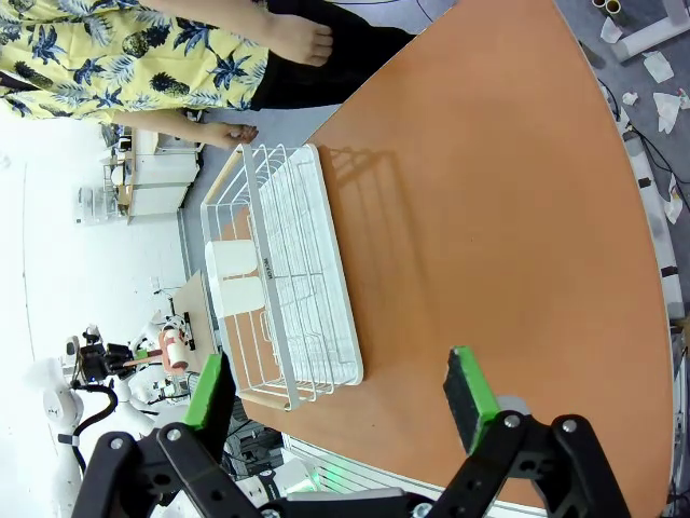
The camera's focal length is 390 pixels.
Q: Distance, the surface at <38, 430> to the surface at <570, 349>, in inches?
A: Estimated: 164.0 inches.
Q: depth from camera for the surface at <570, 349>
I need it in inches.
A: 13.1 inches or so.
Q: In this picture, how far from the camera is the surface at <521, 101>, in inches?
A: Estimated at 13.9 inches.
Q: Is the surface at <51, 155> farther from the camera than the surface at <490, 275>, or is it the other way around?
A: Probably the surface at <51, 155>.
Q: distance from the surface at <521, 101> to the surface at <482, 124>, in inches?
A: Just about 2.2 inches.
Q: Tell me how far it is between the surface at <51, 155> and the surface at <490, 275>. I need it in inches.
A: They're about 181.3 inches apart.
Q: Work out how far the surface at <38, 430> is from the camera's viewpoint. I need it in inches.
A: Its depth is about 103.9 inches.
